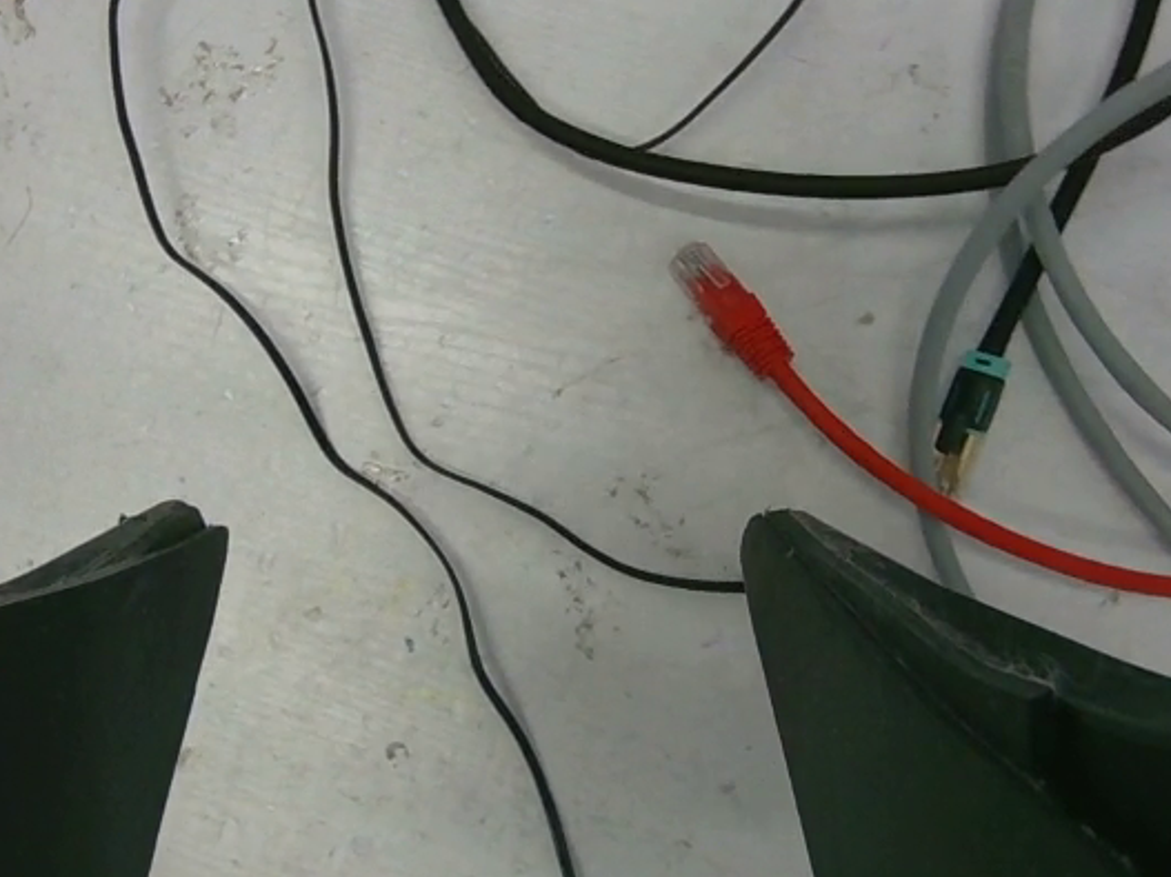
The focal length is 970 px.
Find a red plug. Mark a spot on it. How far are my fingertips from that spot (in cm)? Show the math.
Where the fingertips would meet: pixel (477, 523), depth ~ 14.9 cm
Red plug: pixel (736, 316), depth ~ 26.6 cm
Forward = object depth - fingertip depth = 26.6 - 14.9 = 11.7 cm
Right of the fingertips ~ 6.9 cm
Down from the fingertips ~ -4.3 cm
Distance = sqrt(forward**2 + right**2 + down**2) = sqrt(11.7**2 + 6.9**2 + (-4.3)**2) = 14.2 cm
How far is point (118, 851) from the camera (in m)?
0.111
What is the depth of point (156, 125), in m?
0.288
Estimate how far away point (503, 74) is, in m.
0.275
